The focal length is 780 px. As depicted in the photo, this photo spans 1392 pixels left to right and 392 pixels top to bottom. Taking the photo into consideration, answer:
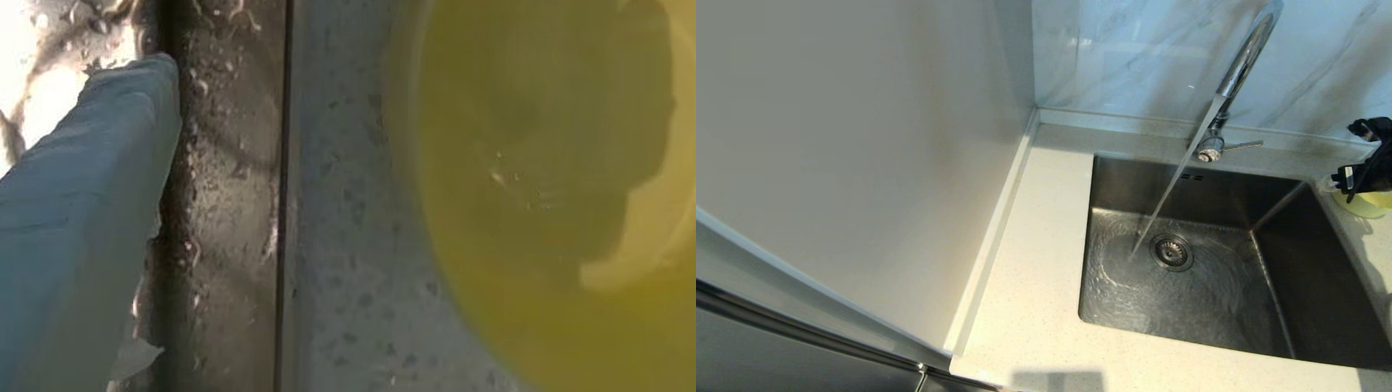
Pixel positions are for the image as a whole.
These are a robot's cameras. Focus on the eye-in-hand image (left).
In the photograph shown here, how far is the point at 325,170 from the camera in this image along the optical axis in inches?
6.53

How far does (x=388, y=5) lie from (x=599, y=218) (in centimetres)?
6.7

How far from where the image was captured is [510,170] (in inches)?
6.66

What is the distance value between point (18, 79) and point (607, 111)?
0.274 m

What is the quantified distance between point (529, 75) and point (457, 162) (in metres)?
0.026

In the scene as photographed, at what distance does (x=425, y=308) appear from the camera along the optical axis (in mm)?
177

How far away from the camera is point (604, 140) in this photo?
0.174 m

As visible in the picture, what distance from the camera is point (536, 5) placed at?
0.167 metres

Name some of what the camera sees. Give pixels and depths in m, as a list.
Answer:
- pale-yellow bowl [674,79]: 0.176 m

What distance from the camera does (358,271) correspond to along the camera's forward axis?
17.2cm

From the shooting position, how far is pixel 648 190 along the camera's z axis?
0.582 ft

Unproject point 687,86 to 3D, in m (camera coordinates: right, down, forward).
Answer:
(0.080, -0.026, 0.177)

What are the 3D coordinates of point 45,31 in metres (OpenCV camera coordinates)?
(-0.135, -0.074, 0.349)

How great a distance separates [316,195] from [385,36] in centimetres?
3.7

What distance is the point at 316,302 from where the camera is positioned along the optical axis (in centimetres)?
17.0
